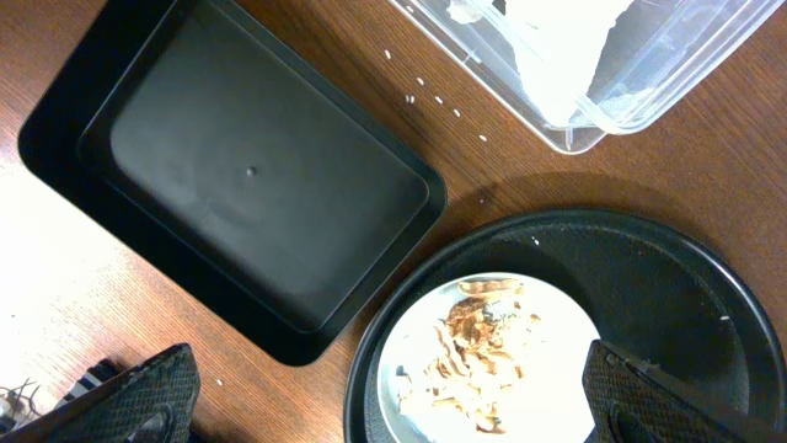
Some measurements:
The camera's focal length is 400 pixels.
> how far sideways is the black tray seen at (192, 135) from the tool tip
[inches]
Approximately 6.5 in left.
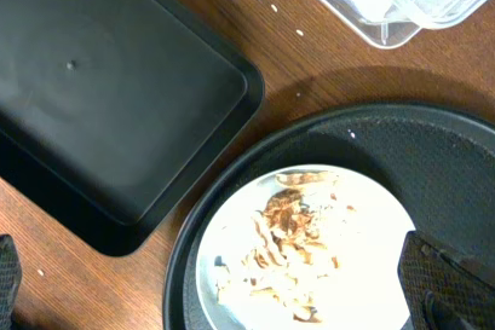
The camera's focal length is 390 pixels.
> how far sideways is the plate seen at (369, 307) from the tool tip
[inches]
Approximately 5.4 in right.
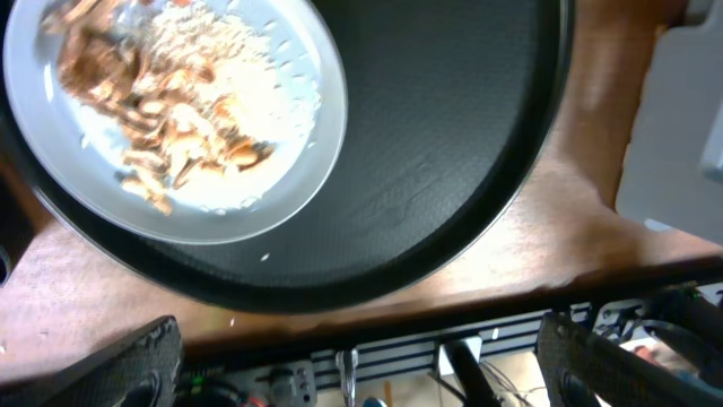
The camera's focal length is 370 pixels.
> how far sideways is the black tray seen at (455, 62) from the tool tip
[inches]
Approximately 2.6 in right.
